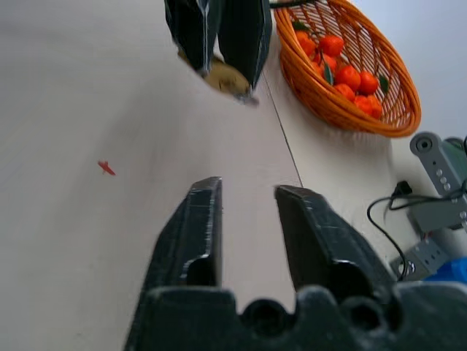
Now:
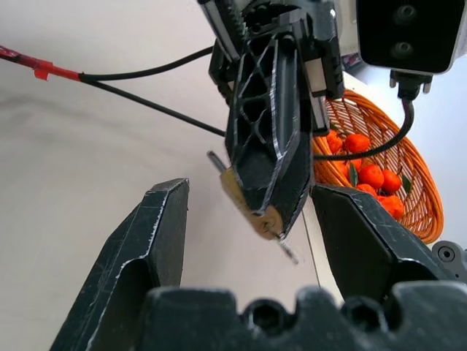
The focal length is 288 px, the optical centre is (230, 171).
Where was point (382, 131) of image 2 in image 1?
[356, 30]
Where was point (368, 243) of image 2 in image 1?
on the gripper
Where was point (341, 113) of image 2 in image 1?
[311, 15]
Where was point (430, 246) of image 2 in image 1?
[408, 140]
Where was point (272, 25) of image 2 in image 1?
out of view
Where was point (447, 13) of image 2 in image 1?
out of view
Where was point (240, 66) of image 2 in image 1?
out of view
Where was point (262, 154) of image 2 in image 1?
moved
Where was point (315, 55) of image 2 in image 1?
out of view
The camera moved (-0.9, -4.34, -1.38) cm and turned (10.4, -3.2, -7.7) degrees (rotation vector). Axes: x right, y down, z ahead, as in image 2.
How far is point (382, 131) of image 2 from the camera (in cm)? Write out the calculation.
Match in image 1: (356, 30)
Lens distortion: small
Without the rotation = (356, 30) rotated by (-10.4, 3.2, 7.7) degrees = (381, 105)
Parallax in y = 105 - 131 = -26 px
Pixels from centre = 105 - 171 = -66 px
Depth = (focal length * move down - pixels from centre * move ahead) / parallax = (288 * (-4.34) - (-66) * (-1.38)) / (-26) = (-1249.92 - 91.08) / (-26) = -1341 / (-26) = 51.6 cm
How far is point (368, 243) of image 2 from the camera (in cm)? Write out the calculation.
Match in image 1: it moves with the camera, so can't triangulate
Depth by eye: about 6.9 cm
